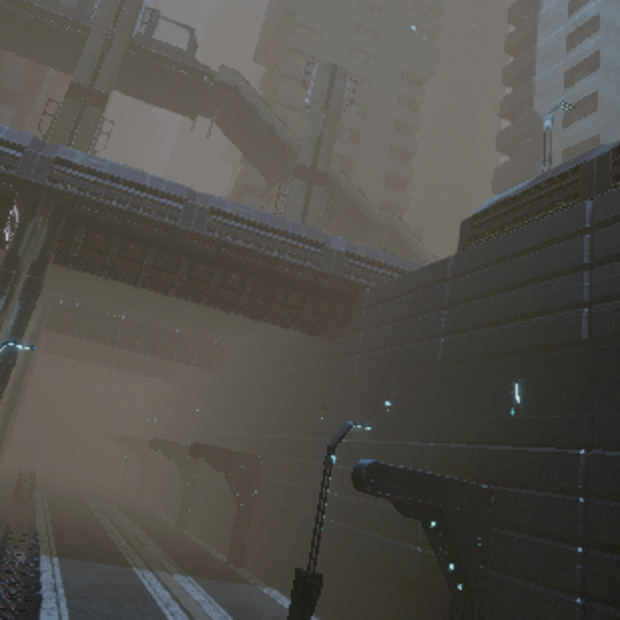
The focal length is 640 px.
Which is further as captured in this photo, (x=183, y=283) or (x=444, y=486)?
(x=183, y=283)

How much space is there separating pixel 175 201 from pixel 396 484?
14141mm

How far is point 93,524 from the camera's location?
36607mm

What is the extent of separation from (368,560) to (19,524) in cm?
1802

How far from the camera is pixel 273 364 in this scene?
3556 cm

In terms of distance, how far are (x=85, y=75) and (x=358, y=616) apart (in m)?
29.9

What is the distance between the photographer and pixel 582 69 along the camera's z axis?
40131 mm

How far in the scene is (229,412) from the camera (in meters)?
42.0

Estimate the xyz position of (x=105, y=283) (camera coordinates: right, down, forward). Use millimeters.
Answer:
(-11232, -1670, 35469)

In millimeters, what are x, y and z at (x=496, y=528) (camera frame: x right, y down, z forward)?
(4506, 5106, 16452)

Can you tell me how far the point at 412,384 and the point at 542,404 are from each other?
6.32m

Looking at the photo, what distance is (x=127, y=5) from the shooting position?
36.5 m

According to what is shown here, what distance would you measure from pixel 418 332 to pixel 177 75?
1052 inches

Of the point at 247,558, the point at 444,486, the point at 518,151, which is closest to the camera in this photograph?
the point at 444,486

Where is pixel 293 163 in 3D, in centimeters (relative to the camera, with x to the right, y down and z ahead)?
(-111, -1033, 4334)

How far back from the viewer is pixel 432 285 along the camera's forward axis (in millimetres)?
22110

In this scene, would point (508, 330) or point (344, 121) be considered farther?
point (344, 121)

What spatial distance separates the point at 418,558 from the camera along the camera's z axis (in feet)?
62.8

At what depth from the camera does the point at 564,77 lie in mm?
40784

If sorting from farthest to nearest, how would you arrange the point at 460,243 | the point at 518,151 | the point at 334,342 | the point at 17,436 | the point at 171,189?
1. the point at 17,436
2. the point at 518,151
3. the point at 334,342
4. the point at 171,189
5. the point at 460,243

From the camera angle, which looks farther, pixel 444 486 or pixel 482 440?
pixel 482 440

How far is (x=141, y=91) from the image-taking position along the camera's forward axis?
4187 cm

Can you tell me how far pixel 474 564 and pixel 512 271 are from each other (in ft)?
24.4
